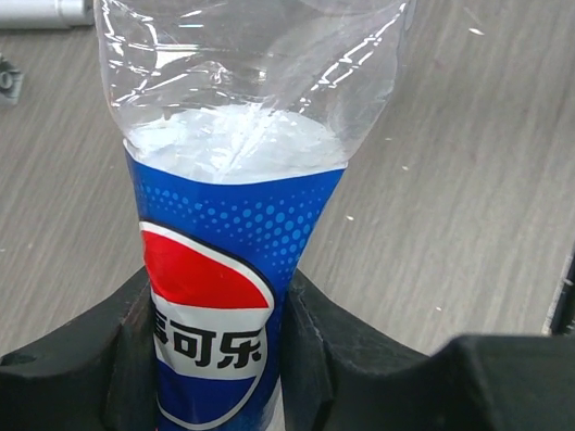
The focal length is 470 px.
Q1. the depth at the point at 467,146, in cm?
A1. 32.4 cm

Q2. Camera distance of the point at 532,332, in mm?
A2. 293 mm

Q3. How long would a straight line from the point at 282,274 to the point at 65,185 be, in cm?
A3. 30.3 cm

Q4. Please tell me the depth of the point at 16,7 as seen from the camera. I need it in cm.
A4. 36.5 cm

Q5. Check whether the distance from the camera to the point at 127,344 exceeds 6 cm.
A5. yes

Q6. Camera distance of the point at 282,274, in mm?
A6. 103 mm

